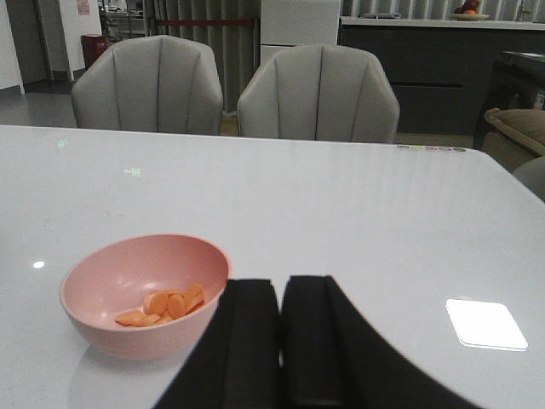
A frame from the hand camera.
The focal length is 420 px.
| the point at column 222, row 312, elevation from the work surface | 0.201 m. |
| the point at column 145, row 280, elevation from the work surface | 0.018 m. |
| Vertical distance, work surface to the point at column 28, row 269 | 0.000 m. |
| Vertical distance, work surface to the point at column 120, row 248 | 0.052 m. |
